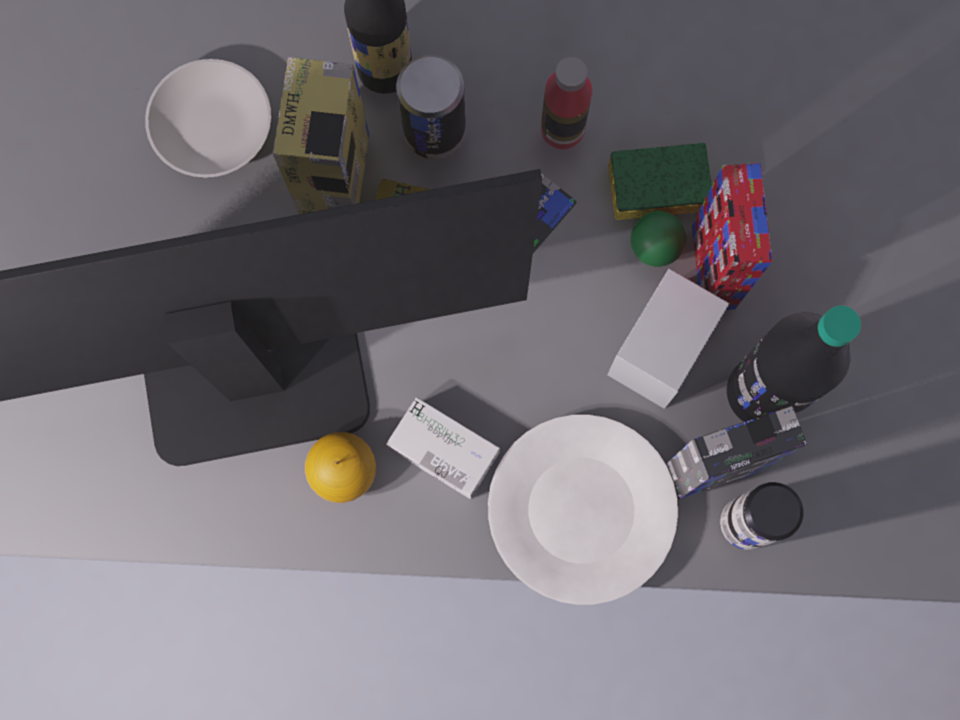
[request] The sponge at column 659, row 180 or the box at column 735, row 452, which one's closer?
[reply] The box
[request] If I'm looking through this camera, how far away is the bottle at column 566, row 104, in feet?
[reply] About 4.2 feet
[request] What distance is the surface at column 633, row 686 from the camera at, in feet?
[reply] About 7.0 feet
[request] I need the actual distance from the box at column 735, row 452 to the bottle at column 566, row 104, not the on-screen one. Report lengths in feet.
[reply] About 1.3 feet
